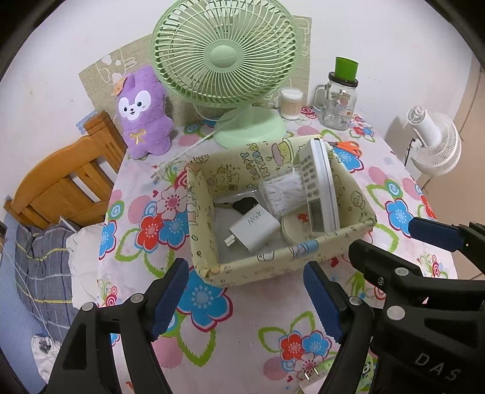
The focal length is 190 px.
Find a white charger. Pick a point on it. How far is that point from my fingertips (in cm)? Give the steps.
Where the fingertips would meet: pixel (244, 260), depth ≈ 13.1 cm
White charger: pixel (255, 232), depth ≈ 24.1 cm
Ahead = object depth − fingertip depth = 24.1 − 13.1 = 11.0 cm
Right of the fingertips ≈ 1.3 cm
Down from the fingertips ≈ -0.8 cm
Total distance = √(ahead² + right² + down²) = √(11.0² + 1.3² + (-0.8)²) = 11.1 cm
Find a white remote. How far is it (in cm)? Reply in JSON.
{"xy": [318, 184], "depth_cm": 20.1}
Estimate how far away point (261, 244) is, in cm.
24.4
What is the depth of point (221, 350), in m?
0.194
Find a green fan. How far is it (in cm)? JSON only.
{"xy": [224, 57], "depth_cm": 17.6}
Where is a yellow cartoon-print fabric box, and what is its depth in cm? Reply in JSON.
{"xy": [360, 198], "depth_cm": 18.3}
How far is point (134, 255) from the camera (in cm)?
27.5
